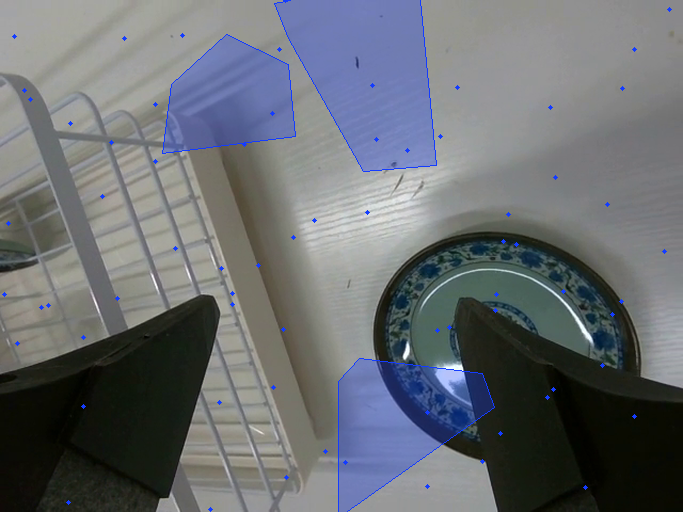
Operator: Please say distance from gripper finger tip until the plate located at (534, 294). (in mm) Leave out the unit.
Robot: 147
